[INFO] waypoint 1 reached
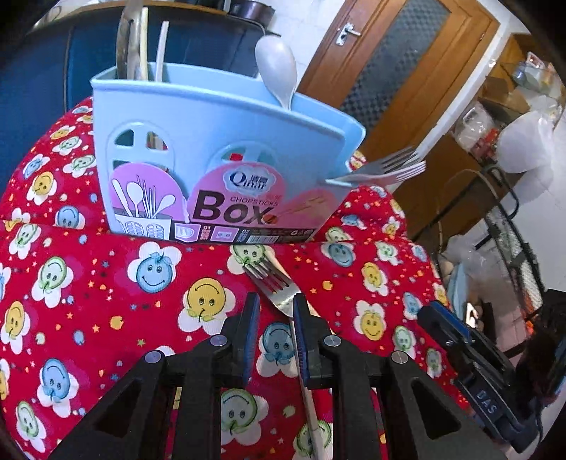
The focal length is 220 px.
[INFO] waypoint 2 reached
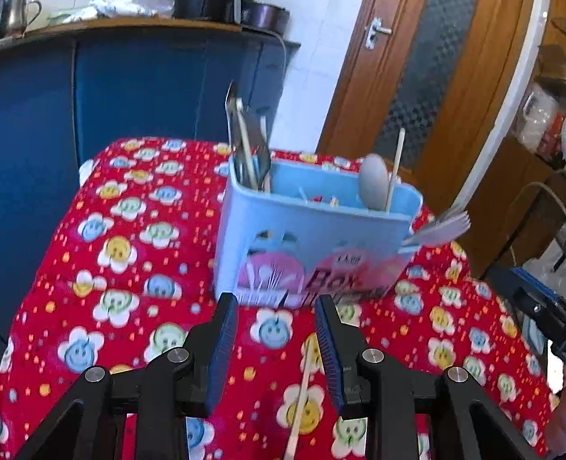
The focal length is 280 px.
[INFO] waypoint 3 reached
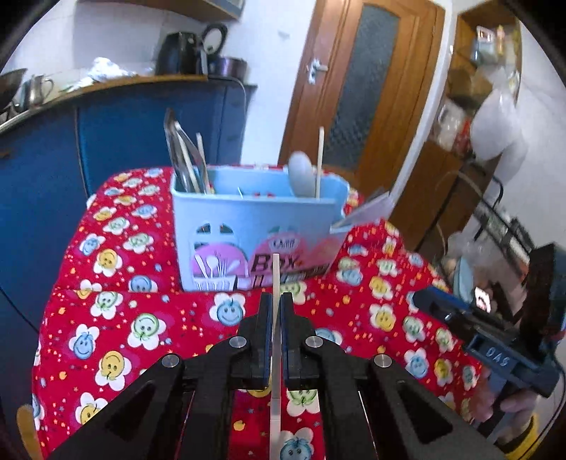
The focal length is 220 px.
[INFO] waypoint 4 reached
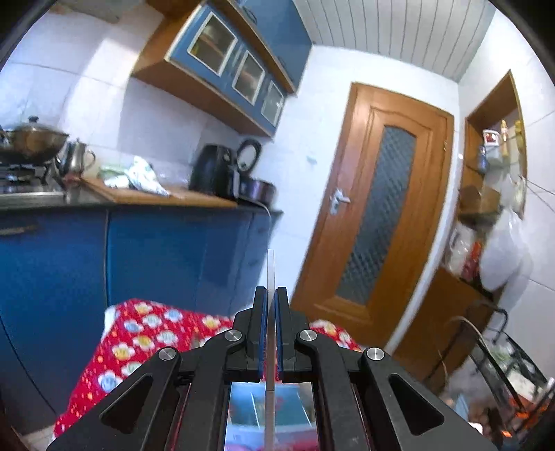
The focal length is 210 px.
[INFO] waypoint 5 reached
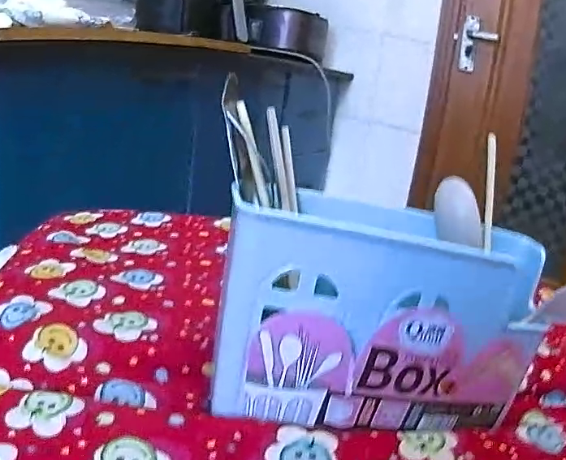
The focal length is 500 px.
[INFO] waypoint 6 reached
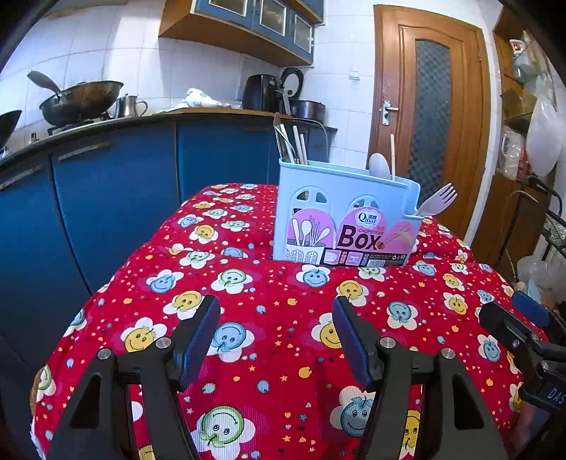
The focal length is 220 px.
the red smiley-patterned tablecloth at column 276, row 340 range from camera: 158 mm
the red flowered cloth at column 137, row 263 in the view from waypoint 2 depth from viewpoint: 247 mm
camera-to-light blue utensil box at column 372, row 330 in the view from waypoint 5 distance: 237 mm
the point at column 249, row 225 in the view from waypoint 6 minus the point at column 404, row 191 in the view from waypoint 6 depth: 119 mm
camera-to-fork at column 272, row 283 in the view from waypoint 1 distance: 153 mm
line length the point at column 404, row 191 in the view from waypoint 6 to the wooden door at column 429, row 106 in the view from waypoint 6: 1400 mm
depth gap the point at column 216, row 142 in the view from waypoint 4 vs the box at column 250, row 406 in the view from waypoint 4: 1195 mm
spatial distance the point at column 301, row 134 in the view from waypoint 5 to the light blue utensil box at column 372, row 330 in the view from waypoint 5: 1237 mm
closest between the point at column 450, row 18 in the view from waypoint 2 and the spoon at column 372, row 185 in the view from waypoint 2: The spoon at column 372, row 185 in the view from waypoint 2
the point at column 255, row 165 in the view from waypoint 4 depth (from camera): 1610 mm
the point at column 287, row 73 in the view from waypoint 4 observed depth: 1172 mm
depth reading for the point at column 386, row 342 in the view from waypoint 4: 1341 mm
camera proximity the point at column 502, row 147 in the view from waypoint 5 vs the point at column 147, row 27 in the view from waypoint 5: The point at column 147, row 27 in the view from waypoint 5
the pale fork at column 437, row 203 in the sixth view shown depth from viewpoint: 216 mm
